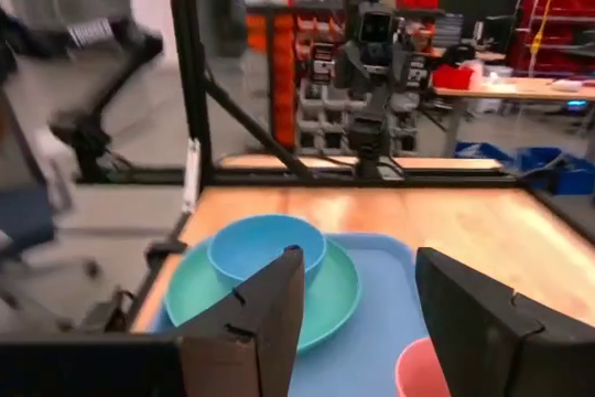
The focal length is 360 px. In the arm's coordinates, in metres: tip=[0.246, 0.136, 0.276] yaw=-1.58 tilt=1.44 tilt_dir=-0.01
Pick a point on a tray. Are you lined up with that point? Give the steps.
Tray: at (343, 368)
Going straight down, the gripper lands: below the picture
Error right in the picture ≈ 0.015 m
Error up in the picture ≈ 0.171 m
Picture right, in the arm's axes = (cos(yaw), sin(yaw)) = (cos(-1.58), sin(-1.58)) = (-0.009, -1.000)
Picture up, in the arm's axes = (-sin(yaw), cos(yaw)) = (1.000, -0.009)
Move = error right × picture right + error up × picture up = 0.015 × (-0.009, -1.000) + 0.171 × (1.000, -0.009) = (0.171, -0.017) m
Goal = tip + move = (0.246, 0.136) + (0.171, -0.017) = (0.417, 0.119) m
Distance to move = √(0.171² + (-0.017)²) = 0.172 m
Lined up (within 0.02 m)? 0.172 ≥ 0.02, so no
